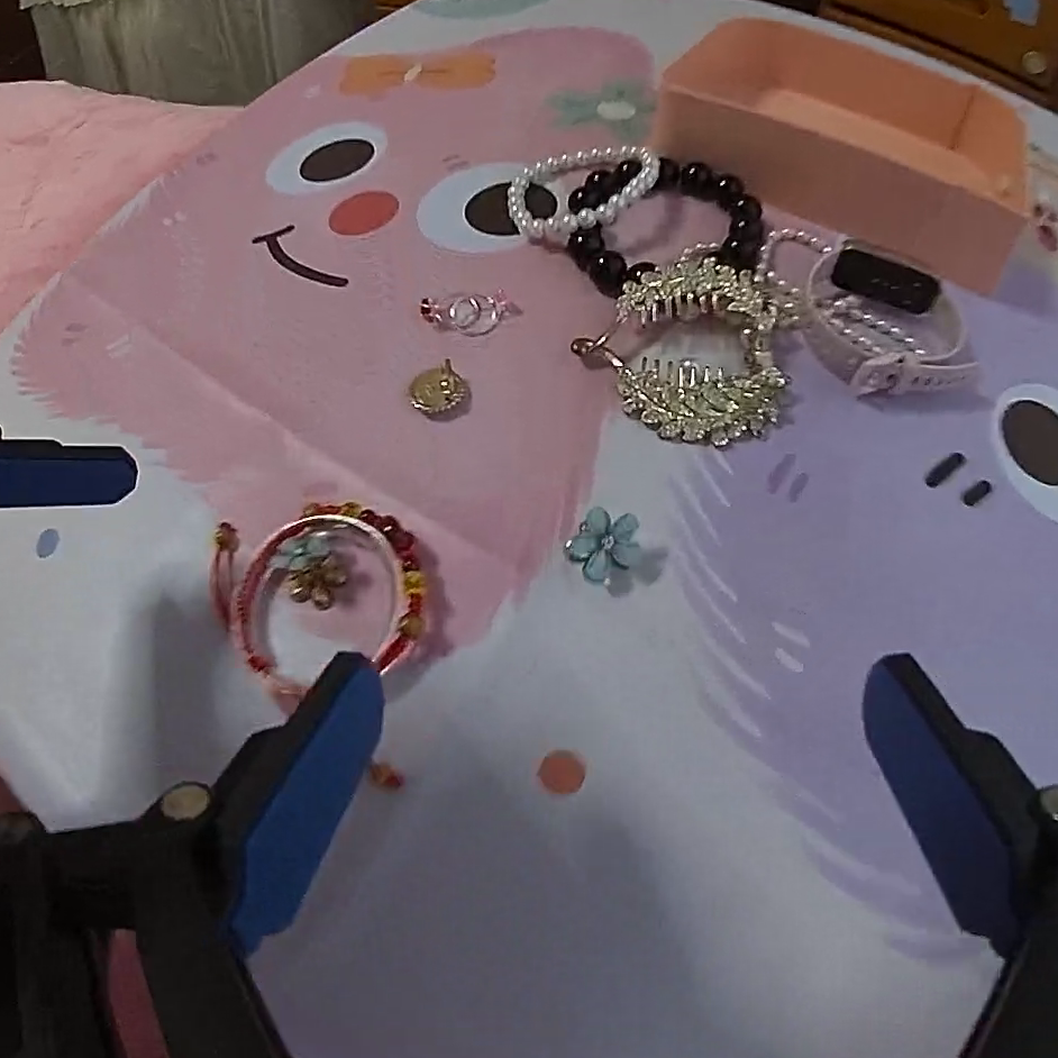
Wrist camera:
If the gold pendant tows the blue flower clip behind it, which way is the pair heading in the image, right or left? Return JSON.
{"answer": "left"}
If I crop a thin strip at a time from the left side, which of the pink watch or the gold pendant stays in the picture longer? Return JSON.
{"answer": "the pink watch"}
As the camera sees it, on which side, left or right, is the pink watch free to be touched without a sideways swipe also catching the blue flower clip? Return JSON.
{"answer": "right"}
